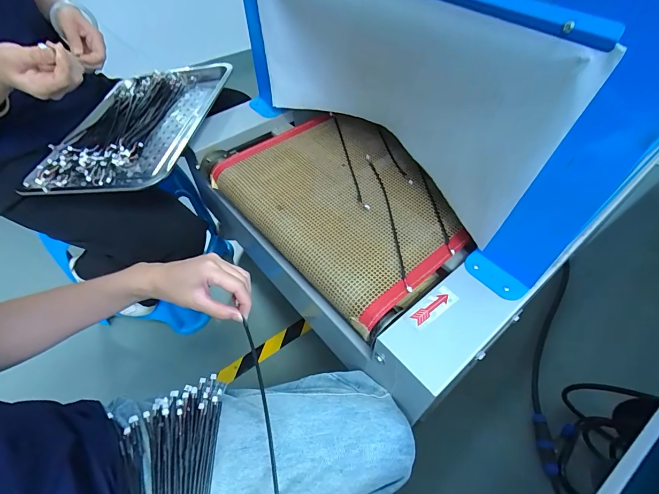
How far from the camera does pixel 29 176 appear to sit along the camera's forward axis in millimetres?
595

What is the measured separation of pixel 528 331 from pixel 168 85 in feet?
4.04

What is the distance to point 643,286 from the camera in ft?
4.11

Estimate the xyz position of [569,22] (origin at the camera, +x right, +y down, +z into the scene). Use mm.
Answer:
(180, -169, 260)

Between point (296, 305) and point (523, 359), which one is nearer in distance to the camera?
point (296, 305)

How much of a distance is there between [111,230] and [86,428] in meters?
0.36

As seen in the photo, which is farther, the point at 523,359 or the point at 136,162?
the point at 523,359

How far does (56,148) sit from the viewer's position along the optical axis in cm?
64.9

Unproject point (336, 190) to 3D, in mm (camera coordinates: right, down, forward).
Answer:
(11, -93, 568)

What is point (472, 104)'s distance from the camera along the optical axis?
40.7 centimetres

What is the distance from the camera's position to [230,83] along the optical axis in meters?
0.84

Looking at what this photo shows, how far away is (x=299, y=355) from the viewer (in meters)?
1.00

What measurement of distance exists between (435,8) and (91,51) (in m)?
0.65

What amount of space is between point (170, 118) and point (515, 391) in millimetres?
1187

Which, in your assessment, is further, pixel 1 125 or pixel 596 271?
pixel 596 271

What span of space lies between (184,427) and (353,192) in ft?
1.29

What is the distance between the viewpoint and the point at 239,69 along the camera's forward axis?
0.78 metres

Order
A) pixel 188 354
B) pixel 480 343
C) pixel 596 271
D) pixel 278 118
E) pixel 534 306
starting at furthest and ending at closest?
pixel 596 271, pixel 534 306, pixel 188 354, pixel 278 118, pixel 480 343

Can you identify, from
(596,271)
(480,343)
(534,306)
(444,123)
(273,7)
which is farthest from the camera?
(596,271)

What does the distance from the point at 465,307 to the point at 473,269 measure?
0.06 meters

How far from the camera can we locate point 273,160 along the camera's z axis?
62.4cm

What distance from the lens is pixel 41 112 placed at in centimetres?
68.6

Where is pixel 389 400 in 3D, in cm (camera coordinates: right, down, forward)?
(7.7, 19.5, 44.0)
